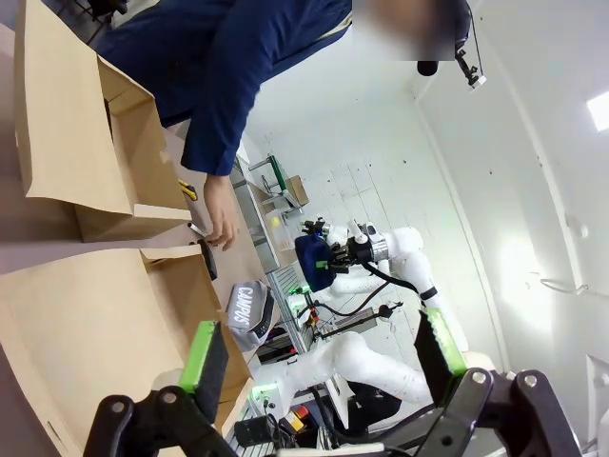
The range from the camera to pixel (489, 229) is 3.04 meters.
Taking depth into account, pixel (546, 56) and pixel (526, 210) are 1.26 meters apart.
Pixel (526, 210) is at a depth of 2.37 meters.
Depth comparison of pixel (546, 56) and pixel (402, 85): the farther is pixel (402, 85).
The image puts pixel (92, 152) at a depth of 0.29 meters.
